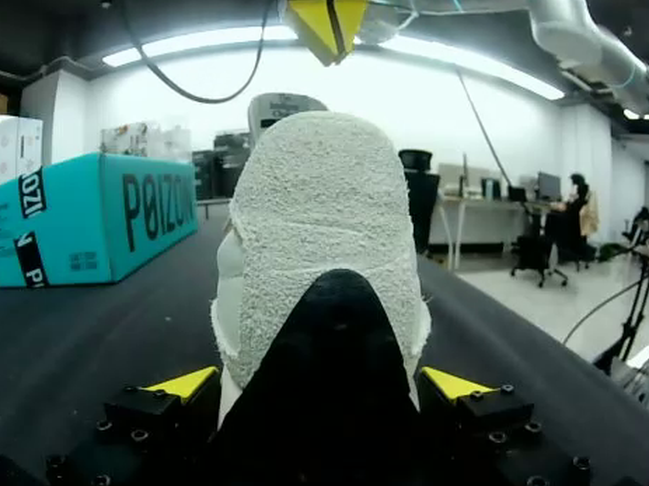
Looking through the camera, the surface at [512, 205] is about 290.4cm away.
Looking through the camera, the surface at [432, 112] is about 314.7cm away.
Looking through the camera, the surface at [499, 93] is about 318.9cm away.
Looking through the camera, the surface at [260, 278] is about 8.8cm away.
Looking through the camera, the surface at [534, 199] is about 340.1cm away.
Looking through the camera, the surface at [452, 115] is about 317.8cm away.
